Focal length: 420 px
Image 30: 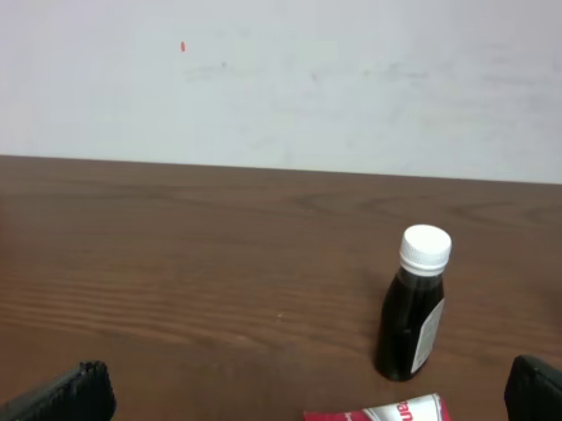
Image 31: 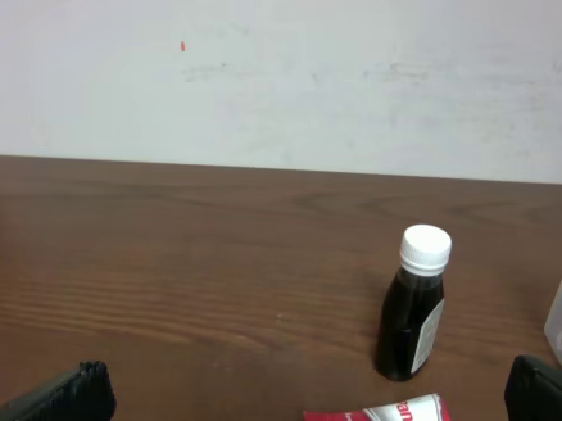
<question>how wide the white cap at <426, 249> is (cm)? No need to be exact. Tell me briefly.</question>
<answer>3 cm or so.</answer>
